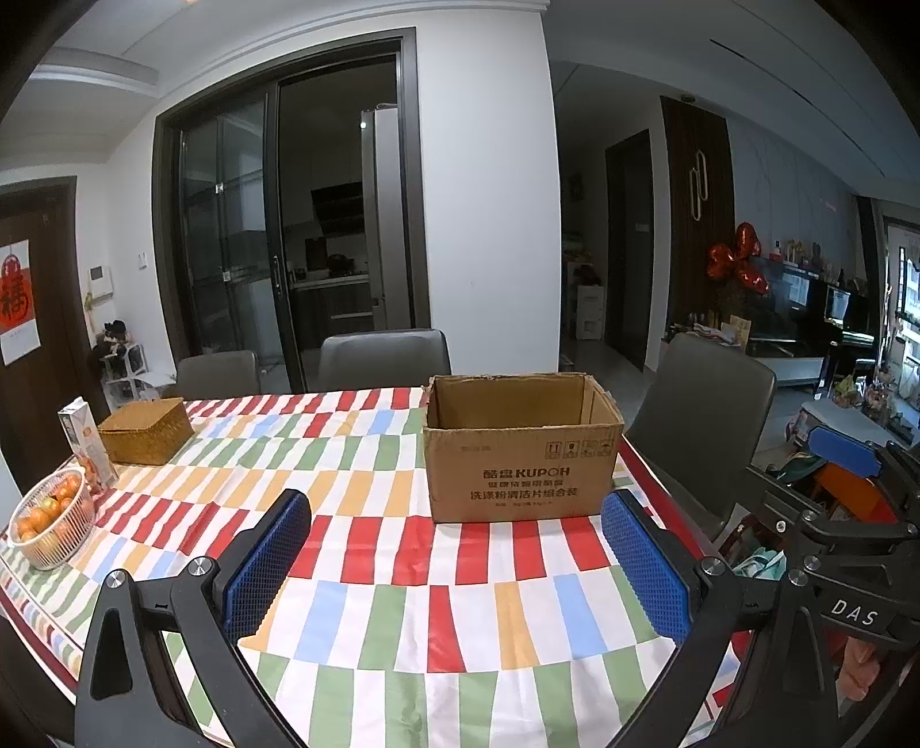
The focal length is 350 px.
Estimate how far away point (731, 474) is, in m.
0.614
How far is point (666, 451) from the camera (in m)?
0.840
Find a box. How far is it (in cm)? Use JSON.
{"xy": [512, 447], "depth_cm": 38.5}
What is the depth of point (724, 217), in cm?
186.3
